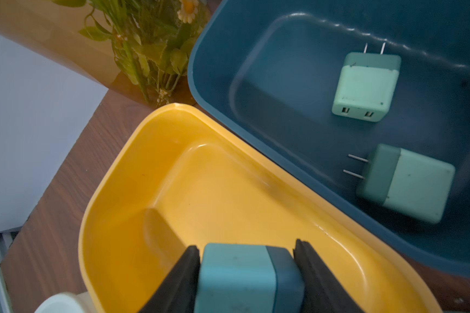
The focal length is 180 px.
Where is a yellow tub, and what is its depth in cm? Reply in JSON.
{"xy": [212, 167], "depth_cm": 21.3}
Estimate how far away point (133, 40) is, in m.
0.16
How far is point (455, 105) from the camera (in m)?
0.16
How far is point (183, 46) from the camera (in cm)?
19.9
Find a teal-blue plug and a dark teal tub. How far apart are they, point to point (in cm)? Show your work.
Teal-blue plug: pixel (237, 275), depth ≈ 6.8 cm
Dark teal tub: pixel (283, 71), depth ≈ 22.0 cm
Offset in the image plane ≈ 14.2 cm
Depth offset = 22.0 - 6.8 = 15.2 cm
Total distance = sqrt(offset in the image plane^2 + depth offset^2) = sqrt(14.2^2 + 15.2^2) = 20.8 cm
